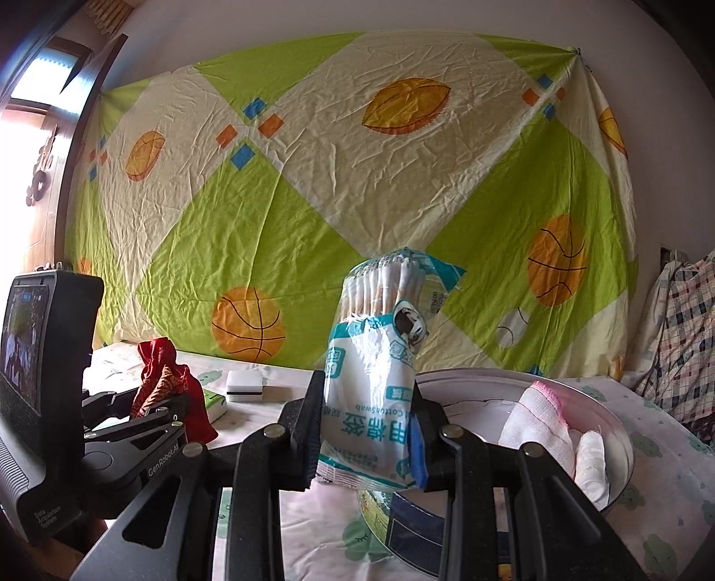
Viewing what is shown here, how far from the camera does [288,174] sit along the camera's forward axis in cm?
39.0

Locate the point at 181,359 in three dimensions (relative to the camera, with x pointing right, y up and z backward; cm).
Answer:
(-37.0, -10.7, -47.4)

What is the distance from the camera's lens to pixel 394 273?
118mm

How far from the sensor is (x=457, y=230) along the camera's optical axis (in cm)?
39.5

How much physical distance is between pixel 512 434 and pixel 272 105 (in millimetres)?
586

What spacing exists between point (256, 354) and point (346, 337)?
419 mm

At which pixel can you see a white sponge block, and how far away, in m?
(243, 384), 0.362 m

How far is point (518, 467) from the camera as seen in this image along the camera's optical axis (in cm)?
6.1

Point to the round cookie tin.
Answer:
[621, 447]

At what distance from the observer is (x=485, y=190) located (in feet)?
1.22

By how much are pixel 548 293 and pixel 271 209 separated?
1.601 feet

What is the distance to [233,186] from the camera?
0.40 metres

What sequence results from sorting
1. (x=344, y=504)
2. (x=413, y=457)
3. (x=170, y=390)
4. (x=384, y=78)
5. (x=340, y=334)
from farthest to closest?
(x=384, y=78)
(x=344, y=504)
(x=170, y=390)
(x=340, y=334)
(x=413, y=457)

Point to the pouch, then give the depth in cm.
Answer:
(167, 384), 16.6 cm

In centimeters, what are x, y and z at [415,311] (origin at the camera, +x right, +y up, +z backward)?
(2.2, -0.2, -10.9)

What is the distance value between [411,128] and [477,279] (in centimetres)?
26.8

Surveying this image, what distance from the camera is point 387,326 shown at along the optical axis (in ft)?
0.34

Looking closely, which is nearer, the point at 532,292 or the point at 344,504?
the point at 344,504

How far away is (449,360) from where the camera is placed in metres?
0.45

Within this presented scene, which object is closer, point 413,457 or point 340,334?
point 413,457
